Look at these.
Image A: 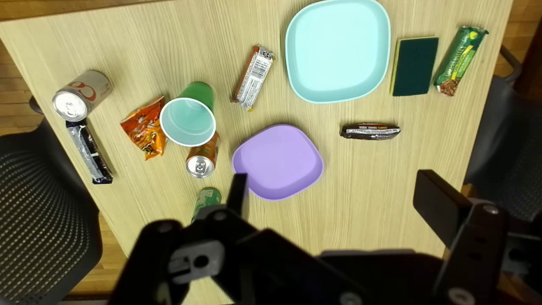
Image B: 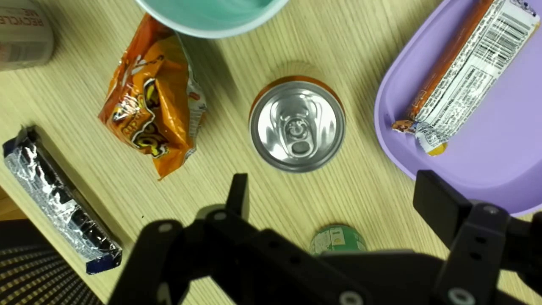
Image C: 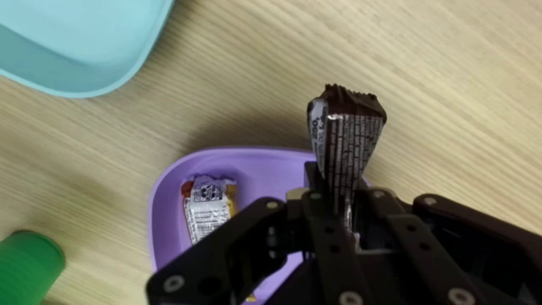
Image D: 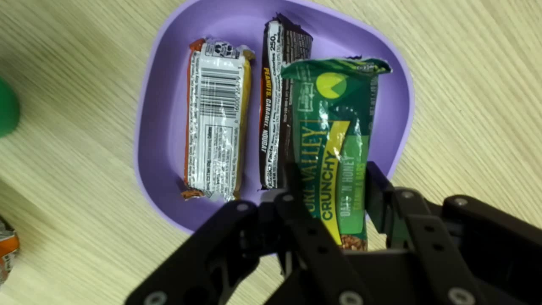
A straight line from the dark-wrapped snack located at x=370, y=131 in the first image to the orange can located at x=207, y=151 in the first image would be 33.9 centimeters long.
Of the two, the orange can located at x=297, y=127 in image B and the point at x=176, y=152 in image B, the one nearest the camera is the orange can located at x=297, y=127 in image B.
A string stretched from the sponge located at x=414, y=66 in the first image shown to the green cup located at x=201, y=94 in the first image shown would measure 40.2 centimeters.
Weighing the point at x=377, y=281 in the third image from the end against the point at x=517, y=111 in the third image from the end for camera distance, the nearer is the point at x=377, y=281 in the third image from the end.
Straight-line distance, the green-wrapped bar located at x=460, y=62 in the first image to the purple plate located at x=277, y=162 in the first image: 41.7 centimeters.
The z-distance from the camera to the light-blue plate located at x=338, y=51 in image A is 58.1 centimeters.
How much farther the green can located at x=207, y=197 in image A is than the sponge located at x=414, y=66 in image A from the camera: 13.2 centimeters.
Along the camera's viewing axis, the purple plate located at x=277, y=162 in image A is 71.7 centimeters out.
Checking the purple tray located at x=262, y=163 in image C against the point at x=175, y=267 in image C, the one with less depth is the point at x=175, y=267 in image C.
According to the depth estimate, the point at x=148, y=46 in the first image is 56.5 centimeters from the camera.
